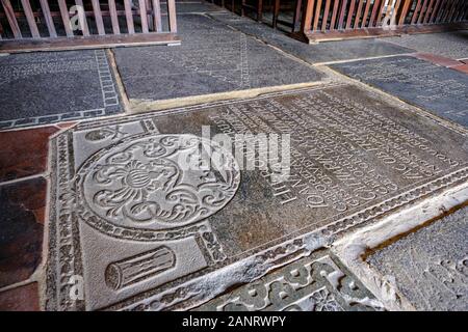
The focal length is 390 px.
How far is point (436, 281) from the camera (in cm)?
119.3
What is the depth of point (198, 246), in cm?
126.2
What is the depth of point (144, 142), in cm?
172.2
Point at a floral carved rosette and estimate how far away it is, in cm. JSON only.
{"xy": [155, 185], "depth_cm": 148.2}
